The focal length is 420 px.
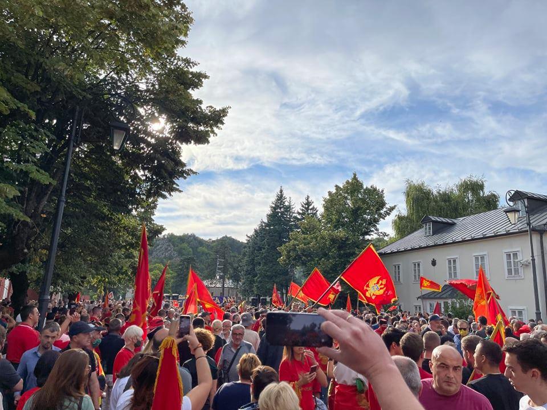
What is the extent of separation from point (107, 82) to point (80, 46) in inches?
112

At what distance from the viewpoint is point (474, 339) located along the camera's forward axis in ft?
19.3

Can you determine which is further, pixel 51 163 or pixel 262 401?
pixel 51 163

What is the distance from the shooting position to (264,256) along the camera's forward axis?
62531 millimetres

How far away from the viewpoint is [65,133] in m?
14.4

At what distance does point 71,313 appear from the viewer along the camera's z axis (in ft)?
39.6

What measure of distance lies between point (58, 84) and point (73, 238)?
6807mm

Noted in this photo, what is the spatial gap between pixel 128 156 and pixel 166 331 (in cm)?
1206

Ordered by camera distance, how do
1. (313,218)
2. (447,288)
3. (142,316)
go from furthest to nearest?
(313,218)
(447,288)
(142,316)

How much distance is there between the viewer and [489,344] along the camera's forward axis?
4594 millimetres

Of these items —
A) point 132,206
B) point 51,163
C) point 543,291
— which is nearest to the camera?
point 51,163

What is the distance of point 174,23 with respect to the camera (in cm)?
1220

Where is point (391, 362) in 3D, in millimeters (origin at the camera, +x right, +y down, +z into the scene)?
(347, 465, 1249)

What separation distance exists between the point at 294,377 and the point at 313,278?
36.6 ft

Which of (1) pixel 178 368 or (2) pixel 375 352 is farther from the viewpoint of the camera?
(1) pixel 178 368

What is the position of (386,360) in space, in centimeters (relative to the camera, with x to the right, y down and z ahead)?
(33, 46, 125)

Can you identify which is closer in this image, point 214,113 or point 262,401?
point 262,401

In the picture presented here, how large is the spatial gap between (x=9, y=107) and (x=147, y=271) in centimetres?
577

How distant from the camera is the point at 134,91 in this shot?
1437 cm

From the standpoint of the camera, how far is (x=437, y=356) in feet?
13.1

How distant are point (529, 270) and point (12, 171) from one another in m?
27.8

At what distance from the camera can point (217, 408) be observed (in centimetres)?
480

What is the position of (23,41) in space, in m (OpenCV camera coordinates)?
(-6.24, -4.09, 10.56)
